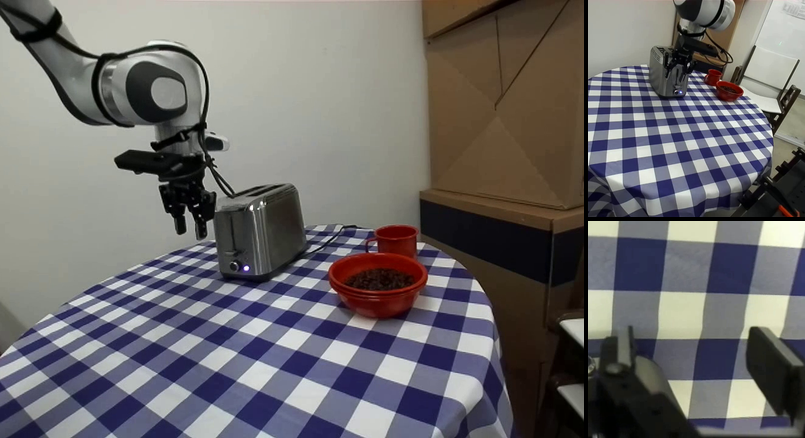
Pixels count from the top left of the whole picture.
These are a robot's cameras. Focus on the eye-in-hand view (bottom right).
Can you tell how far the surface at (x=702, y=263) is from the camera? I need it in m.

0.307 metres

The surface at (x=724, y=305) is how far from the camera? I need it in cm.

33.0 centimetres

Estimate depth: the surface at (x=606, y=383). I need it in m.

0.116 metres

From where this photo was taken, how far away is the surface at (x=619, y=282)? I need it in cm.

28.8 centimetres

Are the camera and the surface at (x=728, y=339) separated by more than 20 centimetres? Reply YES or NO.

YES

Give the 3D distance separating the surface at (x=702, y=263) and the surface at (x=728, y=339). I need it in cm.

7.8 centimetres

